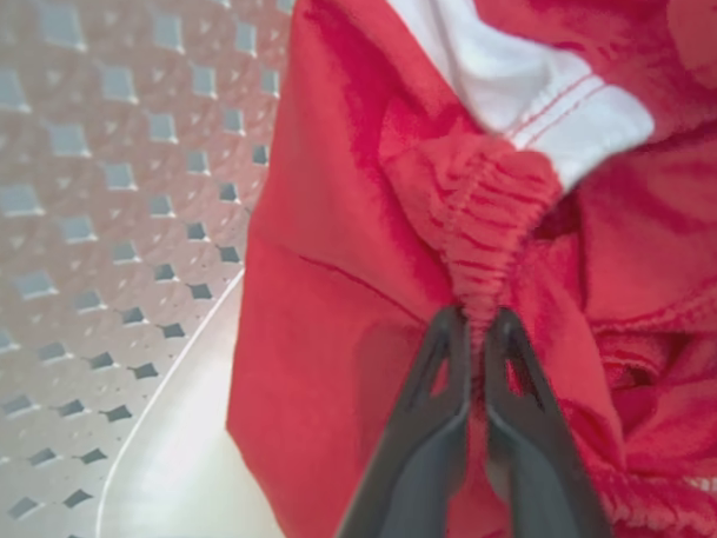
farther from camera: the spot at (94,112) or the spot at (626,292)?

the spot at (626,292)

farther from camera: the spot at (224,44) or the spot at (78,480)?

the spot at (78,480)

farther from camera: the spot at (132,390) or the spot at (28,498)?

the spot at (132,390)

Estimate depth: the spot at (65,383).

5.0 inches

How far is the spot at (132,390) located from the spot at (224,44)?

3.3 inches

